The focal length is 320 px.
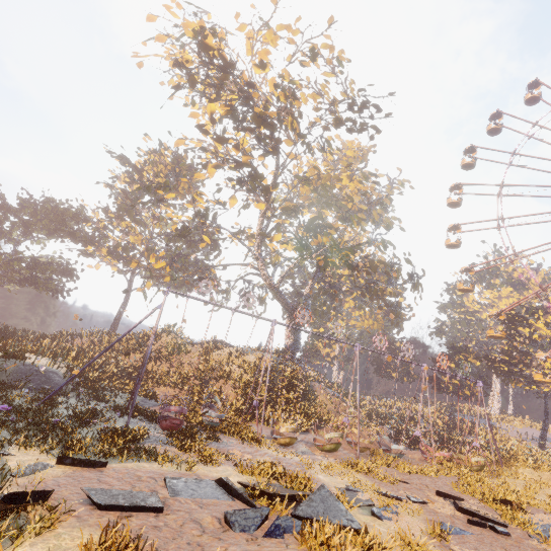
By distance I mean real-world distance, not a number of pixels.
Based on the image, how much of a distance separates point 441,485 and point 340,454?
5.08 metres

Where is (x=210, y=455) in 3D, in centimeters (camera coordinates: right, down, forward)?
(-218, 602, 1064)

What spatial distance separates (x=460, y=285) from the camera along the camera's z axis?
35571 millimetres

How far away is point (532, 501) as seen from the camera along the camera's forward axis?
50.0 feet

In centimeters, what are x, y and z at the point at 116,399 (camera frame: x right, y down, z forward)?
(-864, 680, 1753)

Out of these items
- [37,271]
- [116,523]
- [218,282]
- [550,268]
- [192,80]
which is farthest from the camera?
[550,268]

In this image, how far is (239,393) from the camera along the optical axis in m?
22.1

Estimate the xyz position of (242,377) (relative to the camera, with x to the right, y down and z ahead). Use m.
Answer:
(-2.43, 7.57, 23.73)

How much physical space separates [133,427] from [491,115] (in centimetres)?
5136

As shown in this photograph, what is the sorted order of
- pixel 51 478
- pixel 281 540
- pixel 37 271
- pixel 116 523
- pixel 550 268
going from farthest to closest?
pixel 550 268
pixel 37 271
pixel 51 478
pixel 281 540
pixel 116 523

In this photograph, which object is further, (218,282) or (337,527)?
(218,282)

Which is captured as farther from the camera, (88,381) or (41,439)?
(88,381)

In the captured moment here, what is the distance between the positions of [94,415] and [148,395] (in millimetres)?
6416

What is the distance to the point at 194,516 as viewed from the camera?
23.2ft

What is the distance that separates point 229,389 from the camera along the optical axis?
22.6m

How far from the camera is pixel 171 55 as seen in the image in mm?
21327

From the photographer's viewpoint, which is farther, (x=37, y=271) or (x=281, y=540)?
(x=37, y=271)

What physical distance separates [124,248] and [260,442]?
34.2 meters

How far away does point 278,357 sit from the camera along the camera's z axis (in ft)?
104

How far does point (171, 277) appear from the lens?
30.0 meters

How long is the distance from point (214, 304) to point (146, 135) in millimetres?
41819

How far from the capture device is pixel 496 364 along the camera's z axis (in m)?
42.0

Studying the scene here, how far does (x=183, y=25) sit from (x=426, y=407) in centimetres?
6208
